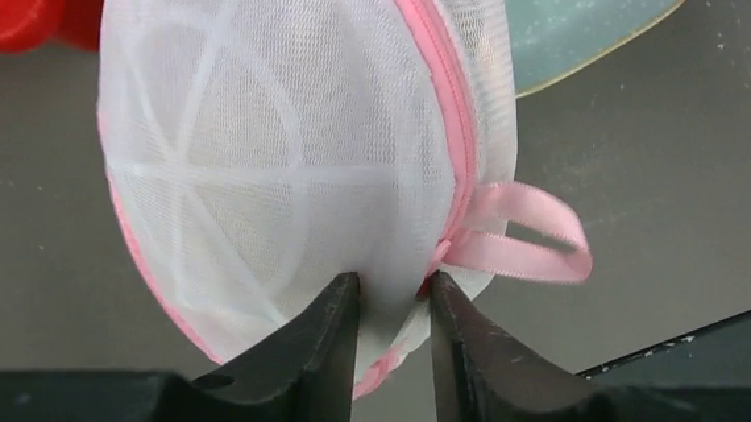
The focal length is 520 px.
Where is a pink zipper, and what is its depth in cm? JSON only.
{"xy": [424, 20], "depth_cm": 11.3}
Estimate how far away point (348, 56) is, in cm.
11.9
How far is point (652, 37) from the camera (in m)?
0.256
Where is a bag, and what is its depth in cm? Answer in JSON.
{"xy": [307, 115], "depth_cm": 12.6}
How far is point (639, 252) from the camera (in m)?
0.261
